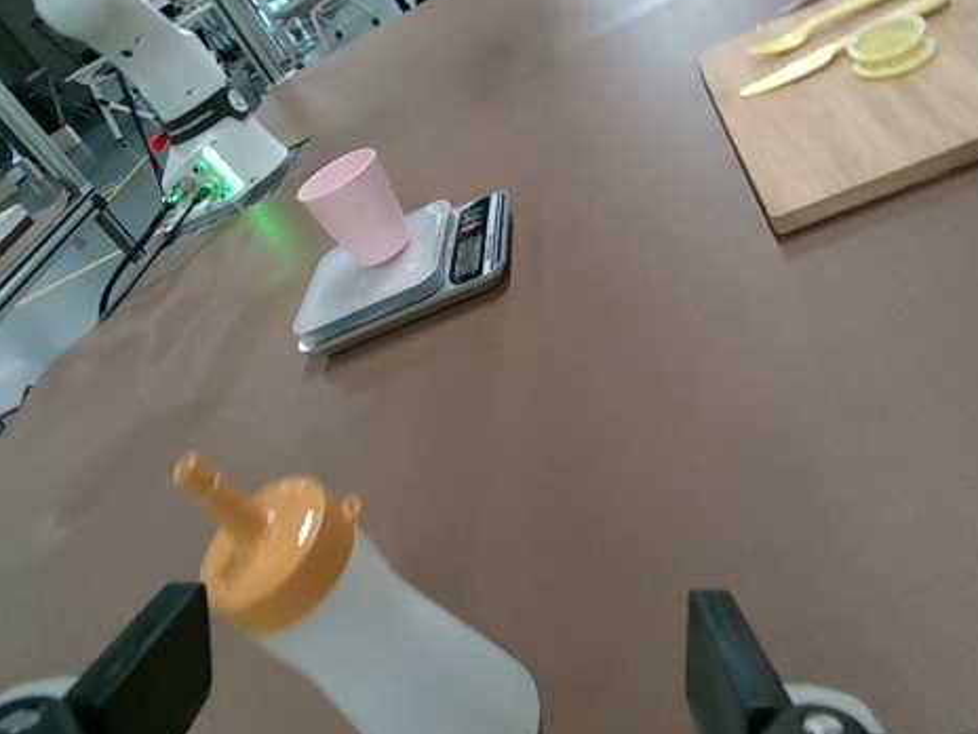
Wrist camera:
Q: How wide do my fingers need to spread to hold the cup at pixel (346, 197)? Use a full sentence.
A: The span of the cup at pixel (346, 197) from edge to edge is 0.068 m.
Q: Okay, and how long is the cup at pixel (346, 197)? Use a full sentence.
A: Judging from the image, the cup at pixel (346, 197) is about 0.100 m long.
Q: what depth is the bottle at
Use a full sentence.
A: From the lens, the bottle is about 0.322 m away.
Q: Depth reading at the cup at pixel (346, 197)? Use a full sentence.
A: From the lens, the cup at pixel (346, 197) is about 0.671 m away.
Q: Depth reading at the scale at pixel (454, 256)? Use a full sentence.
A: From where the picture was taken, the scale at pixel (454, 256) is about 0.700 m away.
